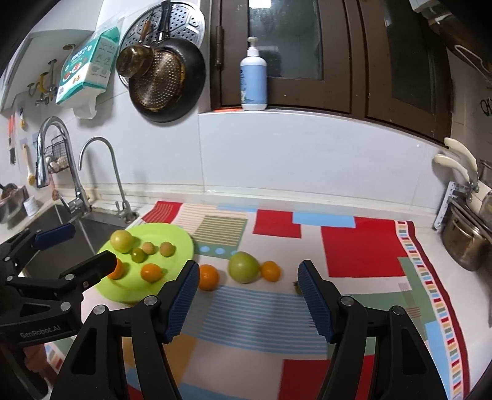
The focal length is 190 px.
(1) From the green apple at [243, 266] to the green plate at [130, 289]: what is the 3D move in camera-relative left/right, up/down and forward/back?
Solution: 190 mm to the left, 50 mm down, 20 mm back
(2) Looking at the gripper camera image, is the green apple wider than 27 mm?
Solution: Yes
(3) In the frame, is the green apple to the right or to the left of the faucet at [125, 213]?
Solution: Right
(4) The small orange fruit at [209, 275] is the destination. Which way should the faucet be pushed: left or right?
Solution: Right
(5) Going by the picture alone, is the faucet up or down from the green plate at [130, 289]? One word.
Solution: Up
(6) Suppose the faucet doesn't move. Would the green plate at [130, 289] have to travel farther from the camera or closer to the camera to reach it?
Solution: Farther
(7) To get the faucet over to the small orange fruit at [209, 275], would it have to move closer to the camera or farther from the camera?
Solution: Closer
